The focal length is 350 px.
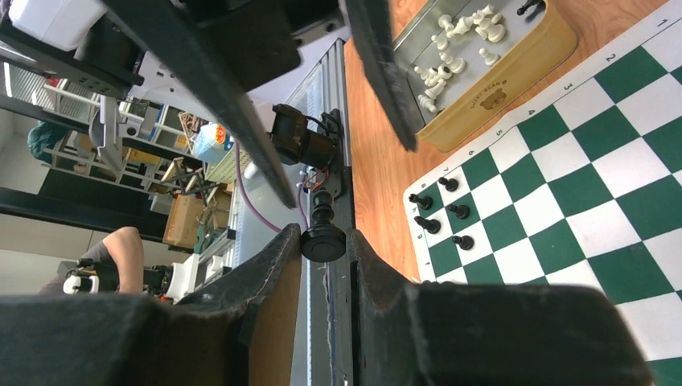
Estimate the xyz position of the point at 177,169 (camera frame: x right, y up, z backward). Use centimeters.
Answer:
(-186.3, 25.3, -400.2)

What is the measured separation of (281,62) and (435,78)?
0.32 meters

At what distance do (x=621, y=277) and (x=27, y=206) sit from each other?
16.087ft

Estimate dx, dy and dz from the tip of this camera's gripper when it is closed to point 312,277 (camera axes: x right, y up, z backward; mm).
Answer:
(-37, -129, -442)

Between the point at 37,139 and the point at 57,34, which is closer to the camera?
the point at 57,34

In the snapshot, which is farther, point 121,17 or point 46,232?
point 46,232

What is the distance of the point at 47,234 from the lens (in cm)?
372.5

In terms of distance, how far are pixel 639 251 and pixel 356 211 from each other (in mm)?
355

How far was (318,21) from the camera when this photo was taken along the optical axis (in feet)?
0.62

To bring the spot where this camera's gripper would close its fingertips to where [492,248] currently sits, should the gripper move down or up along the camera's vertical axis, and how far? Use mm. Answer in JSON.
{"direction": "down", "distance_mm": 39}

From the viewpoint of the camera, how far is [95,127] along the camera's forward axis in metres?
0.76

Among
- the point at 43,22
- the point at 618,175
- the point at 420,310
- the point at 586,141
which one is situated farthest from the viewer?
the point at 43,22

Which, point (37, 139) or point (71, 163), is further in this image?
point (71, 163)

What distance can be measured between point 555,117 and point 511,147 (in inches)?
1.87

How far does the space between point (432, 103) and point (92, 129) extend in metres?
0.73

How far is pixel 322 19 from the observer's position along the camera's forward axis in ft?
0.63

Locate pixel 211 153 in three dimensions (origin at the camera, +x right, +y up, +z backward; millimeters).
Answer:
(-394, 119, -1080)

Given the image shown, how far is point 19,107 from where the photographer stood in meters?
3.41

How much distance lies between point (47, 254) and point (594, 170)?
191.07 inches

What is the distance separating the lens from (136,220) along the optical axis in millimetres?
4273

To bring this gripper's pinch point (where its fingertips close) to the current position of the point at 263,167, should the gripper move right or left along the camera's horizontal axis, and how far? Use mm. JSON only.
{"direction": "left", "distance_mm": 28}

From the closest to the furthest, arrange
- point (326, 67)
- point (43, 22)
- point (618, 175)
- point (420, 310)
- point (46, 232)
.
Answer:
point (420, 310) → point (618, 175) → point (43, 22) → point (326, 67) → point (46, 232)

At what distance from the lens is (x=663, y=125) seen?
10.16 inches

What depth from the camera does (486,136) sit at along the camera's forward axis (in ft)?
1.26

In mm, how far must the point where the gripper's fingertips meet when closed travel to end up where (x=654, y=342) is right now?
246

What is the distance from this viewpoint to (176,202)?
12.573 ft

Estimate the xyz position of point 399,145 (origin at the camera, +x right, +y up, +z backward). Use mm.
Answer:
(91, 67, -508)
